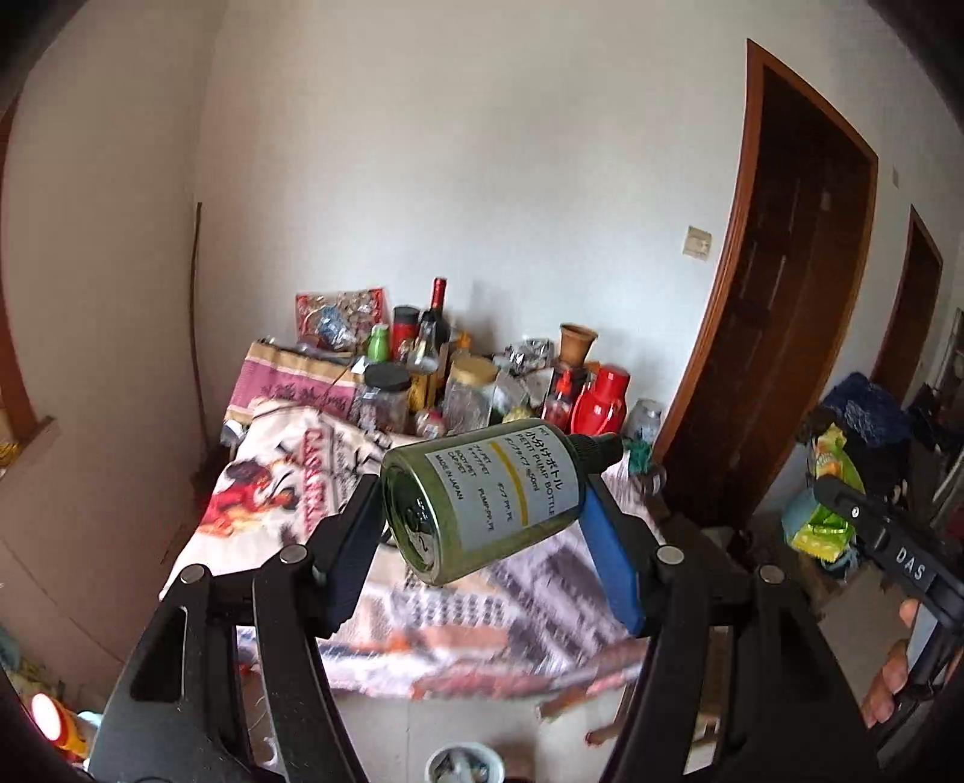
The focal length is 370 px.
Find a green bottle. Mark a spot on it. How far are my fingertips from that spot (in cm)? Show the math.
Where the fingertips would meet: at (481, 484), depth ≈ 13.1 cm
Green bottle: at (480, 496), depth ≈ 9.1 cm
Ahead = object depth - fingertip depth = 9.1 - 13.1 = -4.0 cm
Right of the fingertips ≈ 0.0 cm
Down from the fingertips ≈ -0.8 cm
Total distance = sqrt(ahead^2 + right^2 + down^2) = sqrt((-4.0)^2 + 0.0^2 + (-0.8)^2) = 4.1 cm
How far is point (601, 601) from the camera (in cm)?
44.5
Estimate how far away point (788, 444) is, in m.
1.276
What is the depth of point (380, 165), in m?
0.750
